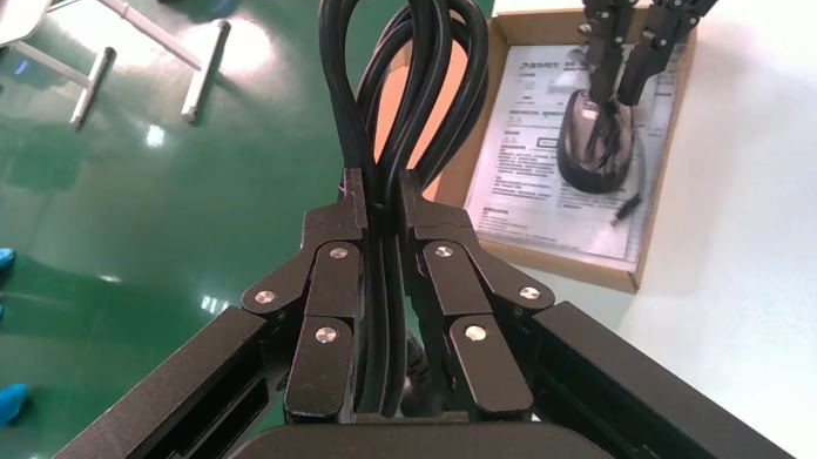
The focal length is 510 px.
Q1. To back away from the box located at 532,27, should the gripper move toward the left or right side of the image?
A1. Left.

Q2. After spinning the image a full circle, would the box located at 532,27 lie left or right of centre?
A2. Right.

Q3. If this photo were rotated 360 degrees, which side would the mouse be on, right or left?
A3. Right.

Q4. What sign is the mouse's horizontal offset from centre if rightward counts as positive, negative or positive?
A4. Positive.

